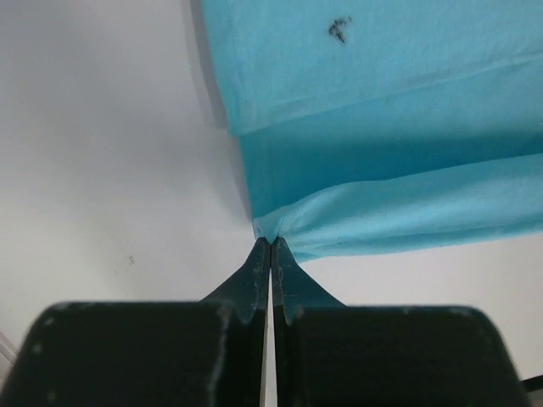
How do the spot at (145, 26) and the spot at (73, 227) compare, which is closer to the camera?
the spot at (145, 26)
Find the real distance, not the image one, between the spot at (400, 170) and the spot at (73, 227).
about 0.211 m
Need depth of the spot at (400, 170) from the camera.
about 0.216 m
Camera-to-spot at (343, 227) range?
about 0.199 m
What's the depth to the spot at (447, 275)?
about 0.285 m
